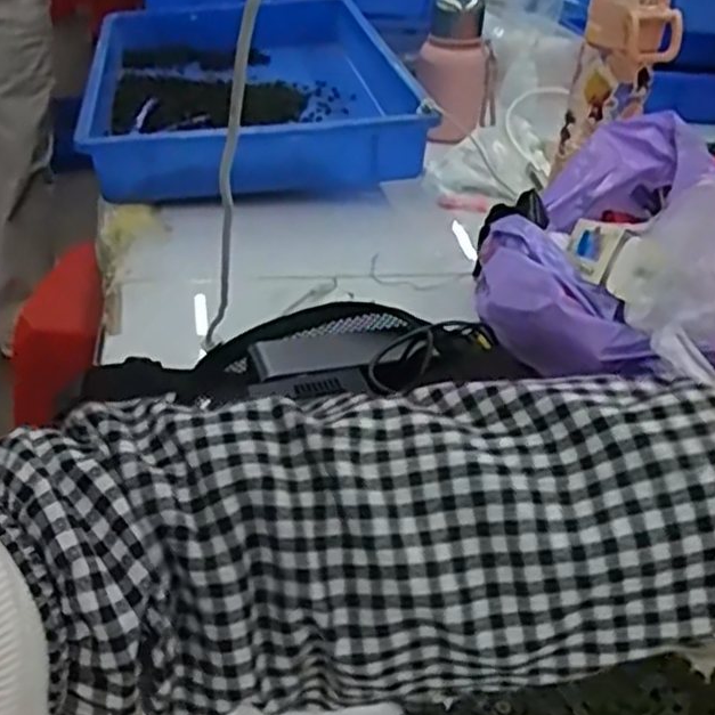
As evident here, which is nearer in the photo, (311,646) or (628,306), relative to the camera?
(311,646)

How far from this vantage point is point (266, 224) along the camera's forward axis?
0.907 m

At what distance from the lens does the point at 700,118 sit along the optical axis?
116.7cm

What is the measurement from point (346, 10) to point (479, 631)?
109.5cm

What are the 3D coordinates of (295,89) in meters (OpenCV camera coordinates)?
(-0.082, -0.357, 1.097)

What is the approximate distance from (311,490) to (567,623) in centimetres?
9.4

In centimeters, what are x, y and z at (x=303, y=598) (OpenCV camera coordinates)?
(-1.8, 8.0, 27.4)

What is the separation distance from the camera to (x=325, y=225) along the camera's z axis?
940 millimetres

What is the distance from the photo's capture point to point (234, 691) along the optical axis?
0.929 ft

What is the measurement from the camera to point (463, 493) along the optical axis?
277mm

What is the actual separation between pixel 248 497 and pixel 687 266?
0.427 m

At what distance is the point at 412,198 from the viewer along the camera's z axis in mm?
922

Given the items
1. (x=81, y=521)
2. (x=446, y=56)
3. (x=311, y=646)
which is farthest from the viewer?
(x=446, y=56)

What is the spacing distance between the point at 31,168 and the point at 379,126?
0.984m

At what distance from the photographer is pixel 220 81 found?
3.692 ft

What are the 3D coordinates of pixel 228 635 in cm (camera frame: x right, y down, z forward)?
(-4.3, 9.3, 27.6)

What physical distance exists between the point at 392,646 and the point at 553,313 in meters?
0.367

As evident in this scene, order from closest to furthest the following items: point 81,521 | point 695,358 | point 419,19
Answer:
point 81,521 < point 695,358 < point 419,19

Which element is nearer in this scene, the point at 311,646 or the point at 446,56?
the point at 311,646

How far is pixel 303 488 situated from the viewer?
28.5 centimetres

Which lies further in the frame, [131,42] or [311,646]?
[131,42]

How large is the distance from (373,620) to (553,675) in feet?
0.218

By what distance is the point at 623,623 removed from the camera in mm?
273
